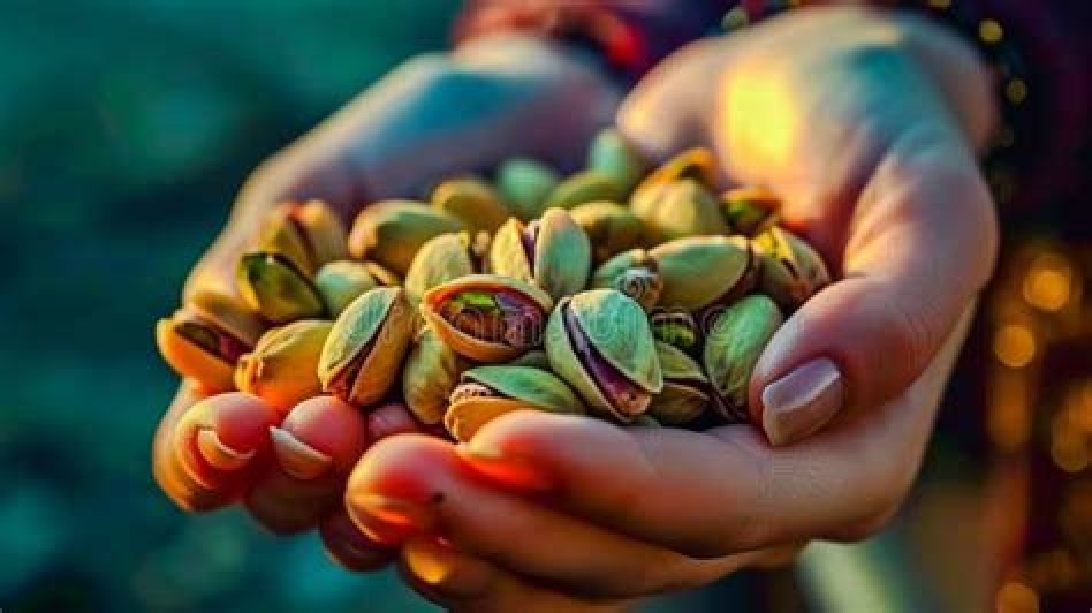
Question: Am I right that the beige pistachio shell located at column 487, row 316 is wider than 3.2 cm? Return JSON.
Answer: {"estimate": false}

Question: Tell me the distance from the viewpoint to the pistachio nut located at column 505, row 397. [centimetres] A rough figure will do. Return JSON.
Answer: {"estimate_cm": 31}

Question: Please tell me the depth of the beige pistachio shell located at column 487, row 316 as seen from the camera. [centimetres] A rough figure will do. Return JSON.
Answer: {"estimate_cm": 33}

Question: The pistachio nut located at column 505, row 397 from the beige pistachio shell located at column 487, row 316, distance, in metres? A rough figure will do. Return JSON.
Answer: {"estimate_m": 0.02}

